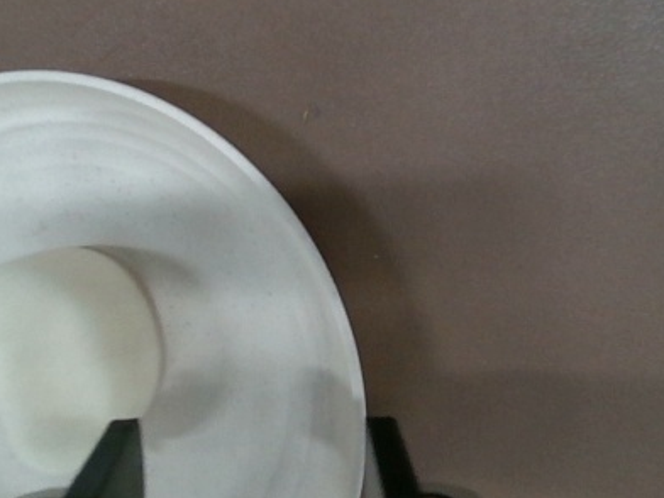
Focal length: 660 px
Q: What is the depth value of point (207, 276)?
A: Its depth is about 198 mm.
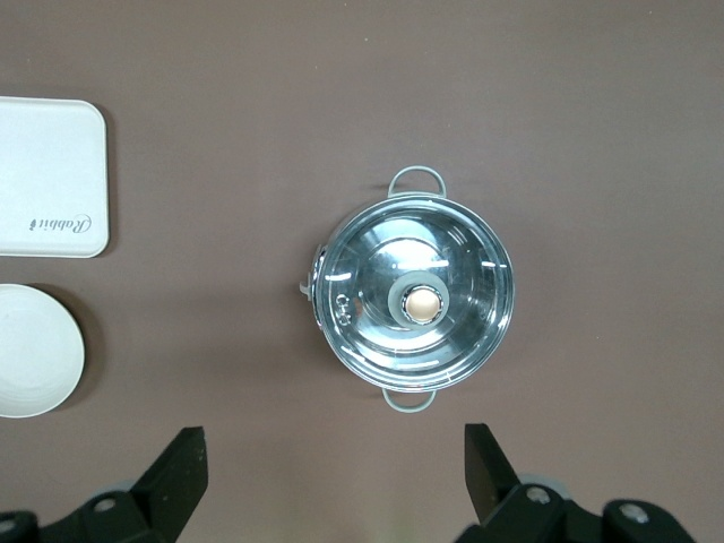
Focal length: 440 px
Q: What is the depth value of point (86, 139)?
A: Its depth is about 616 mm.
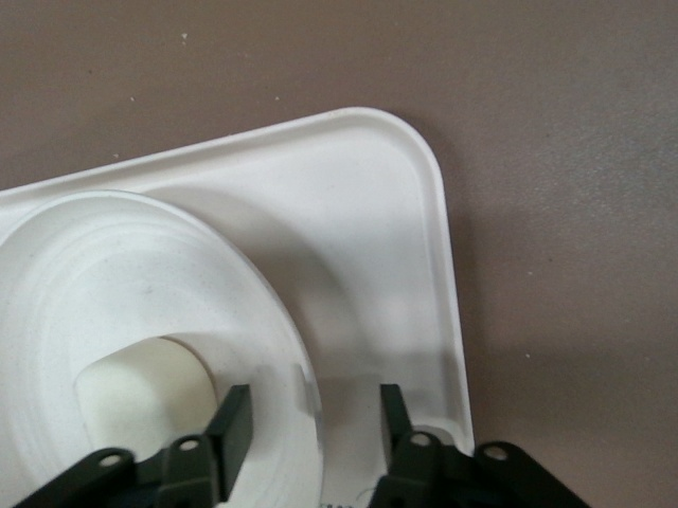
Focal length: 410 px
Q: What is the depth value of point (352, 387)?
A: Its depth is about 174 mm.
